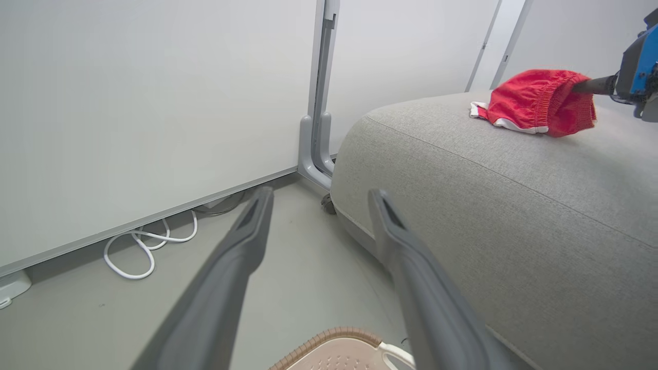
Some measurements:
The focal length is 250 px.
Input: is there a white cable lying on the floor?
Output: yes, a white cable is lying loosely on the floor.
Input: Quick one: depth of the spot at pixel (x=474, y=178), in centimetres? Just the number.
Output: 35.0
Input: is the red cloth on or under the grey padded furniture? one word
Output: on
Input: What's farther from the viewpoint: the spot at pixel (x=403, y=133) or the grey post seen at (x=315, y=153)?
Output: grey post seen at (x=315, y=153)
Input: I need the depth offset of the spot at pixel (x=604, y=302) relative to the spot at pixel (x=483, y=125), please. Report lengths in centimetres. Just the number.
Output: -16.6
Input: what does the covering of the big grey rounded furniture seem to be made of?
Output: woven grey fabric
